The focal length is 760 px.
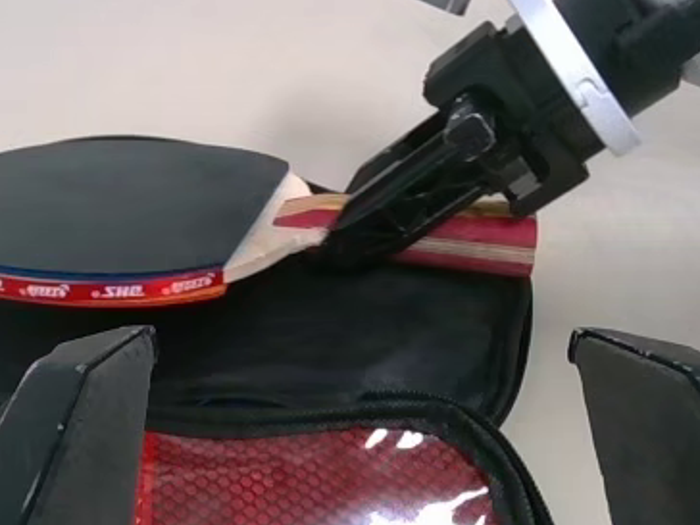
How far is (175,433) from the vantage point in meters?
0.227

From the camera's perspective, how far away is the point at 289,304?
292mm

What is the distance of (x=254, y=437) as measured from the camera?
0.226 metres

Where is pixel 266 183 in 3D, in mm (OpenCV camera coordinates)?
(-35, -33, 316)

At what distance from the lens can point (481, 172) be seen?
9.84 inches

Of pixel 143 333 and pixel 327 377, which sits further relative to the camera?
pixel 327 377

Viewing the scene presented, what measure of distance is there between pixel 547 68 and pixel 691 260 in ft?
0.364

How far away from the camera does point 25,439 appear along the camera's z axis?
6.6 cm

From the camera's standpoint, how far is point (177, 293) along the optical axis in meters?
0.253

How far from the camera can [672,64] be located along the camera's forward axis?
22.8 centimetres

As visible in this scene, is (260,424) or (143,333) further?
(260,424)

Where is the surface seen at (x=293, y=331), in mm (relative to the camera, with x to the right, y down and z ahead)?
(-21, 26, 283)

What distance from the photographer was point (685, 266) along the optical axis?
0.961ft

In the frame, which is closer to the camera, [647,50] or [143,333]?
[143,333]

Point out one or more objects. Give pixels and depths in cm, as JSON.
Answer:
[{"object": "case", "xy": [324, 345], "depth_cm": 27.7}]

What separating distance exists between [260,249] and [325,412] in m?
0.067

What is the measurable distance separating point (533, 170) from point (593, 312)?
0.064 metres

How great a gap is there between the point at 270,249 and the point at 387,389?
0.064 metres
